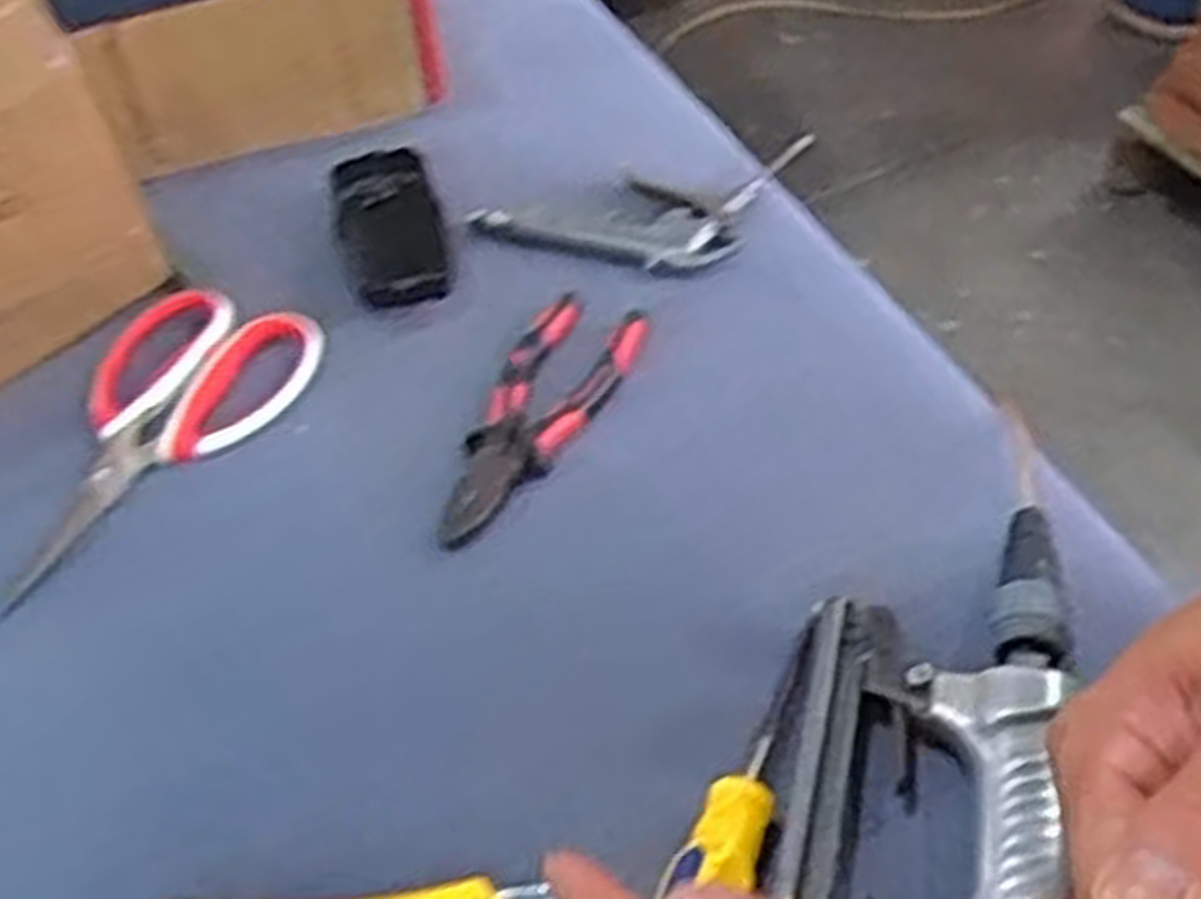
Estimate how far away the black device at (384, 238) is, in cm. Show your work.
Edge pixels: (372, 151), (408, 306)
Actual size across the line of sight ≈ 8.3 cm
Apparent size = sqrt((408 - 372)^2 + (306 - 151)^2) = 159 px
Focal length ≈ 1360 px
Distance = focal length * actual size / apparent size = 1360 * 8.3 / 159 = 71.0 cm
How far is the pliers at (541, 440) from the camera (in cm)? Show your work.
Edge pixels: (629, 311), (441, 549)
Actual size across the line of sight ≈ 13.9 cm
Apparent size = sqrt((629 - 441)^2 + (549 - 311)^2) = 303 px
Distance = focal length * actual size / apparent size = 1360 * 13.9 / 303 = 62.4 cm
